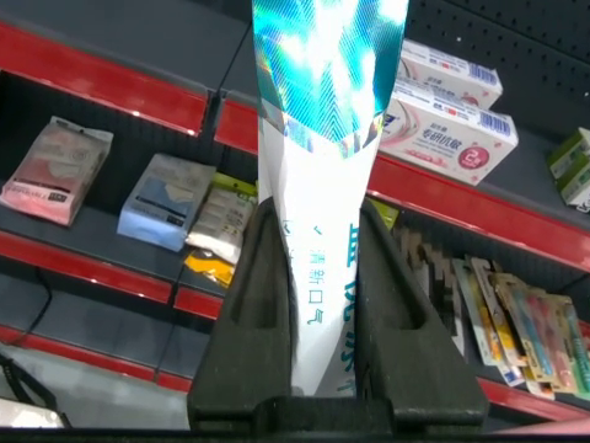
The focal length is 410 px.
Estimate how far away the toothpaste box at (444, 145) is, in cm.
38.2
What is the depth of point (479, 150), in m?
0.382
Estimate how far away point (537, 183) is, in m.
0.452
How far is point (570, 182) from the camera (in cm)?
44.5
